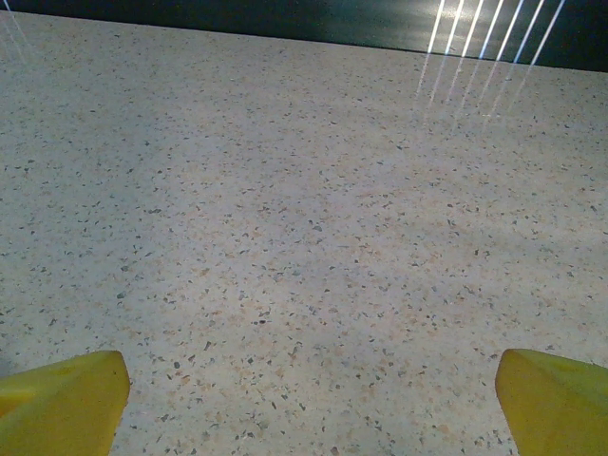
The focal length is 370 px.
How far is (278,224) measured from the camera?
22.8cm

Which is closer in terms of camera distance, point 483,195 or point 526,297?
point 526,297

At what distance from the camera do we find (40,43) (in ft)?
1.27

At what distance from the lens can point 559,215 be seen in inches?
9.65

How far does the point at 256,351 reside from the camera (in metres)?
0.17

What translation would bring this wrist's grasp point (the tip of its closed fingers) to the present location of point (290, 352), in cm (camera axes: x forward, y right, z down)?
(8.1, -0.8, 2.2)

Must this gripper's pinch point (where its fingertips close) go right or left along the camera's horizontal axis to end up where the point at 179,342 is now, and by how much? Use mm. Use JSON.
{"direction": "left", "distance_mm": 61}

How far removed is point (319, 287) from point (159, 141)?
0.569 feet

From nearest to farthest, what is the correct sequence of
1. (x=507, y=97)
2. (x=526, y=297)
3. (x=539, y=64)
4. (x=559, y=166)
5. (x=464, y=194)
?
(x=526, y=297), (x=464, y=194), (x=559, y=166), (x=507, y=97), (x=539, y=64)

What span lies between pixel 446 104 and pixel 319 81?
4.72 inches

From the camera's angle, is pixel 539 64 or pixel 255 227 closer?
pixel 255 227

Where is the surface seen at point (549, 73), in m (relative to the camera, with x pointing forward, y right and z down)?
(0.390, 0.259, -0.168)

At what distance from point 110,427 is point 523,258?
22.1cm

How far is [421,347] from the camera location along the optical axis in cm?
17.9

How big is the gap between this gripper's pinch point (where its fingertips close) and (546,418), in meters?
0.05

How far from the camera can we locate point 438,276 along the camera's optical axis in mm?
207

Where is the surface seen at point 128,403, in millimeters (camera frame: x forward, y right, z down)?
(156, -75, 73)

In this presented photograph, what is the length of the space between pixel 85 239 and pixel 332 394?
163mm

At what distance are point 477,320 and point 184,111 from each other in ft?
0.87

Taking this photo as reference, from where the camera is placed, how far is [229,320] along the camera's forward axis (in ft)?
0.60

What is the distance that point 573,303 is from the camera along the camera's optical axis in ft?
0.65

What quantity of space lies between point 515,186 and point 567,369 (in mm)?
218

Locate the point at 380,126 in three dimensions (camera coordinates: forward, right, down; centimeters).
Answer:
(30.6, 6.2, -8.7)

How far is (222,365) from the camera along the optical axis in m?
0.17

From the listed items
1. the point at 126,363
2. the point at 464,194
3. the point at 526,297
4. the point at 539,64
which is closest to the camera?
the point at 126,363

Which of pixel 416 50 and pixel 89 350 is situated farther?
pixel 416 50

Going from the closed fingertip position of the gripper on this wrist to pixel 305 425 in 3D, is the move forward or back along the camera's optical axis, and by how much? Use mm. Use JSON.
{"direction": "forward", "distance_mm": 61}
